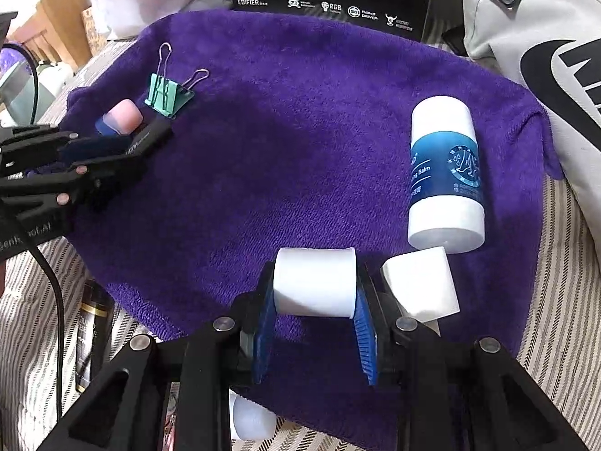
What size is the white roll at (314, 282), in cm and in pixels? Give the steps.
Real size ≈ 3.1 cm
Endpoints: (273, 282), (356, 282)
Size in pixels = 356 - 273 = 83 px
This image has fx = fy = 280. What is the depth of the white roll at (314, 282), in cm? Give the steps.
Distance = focal length * real size / size in pixels = 280 * 3.1 / 83 = 10.5 cm
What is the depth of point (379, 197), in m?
0.14
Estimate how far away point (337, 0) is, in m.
0.21
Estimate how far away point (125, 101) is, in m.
0.17
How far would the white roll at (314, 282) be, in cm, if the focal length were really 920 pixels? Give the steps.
Distance = focal length * real size / size in pixels = 920 * 3.1 / 83 = 34.4 cm
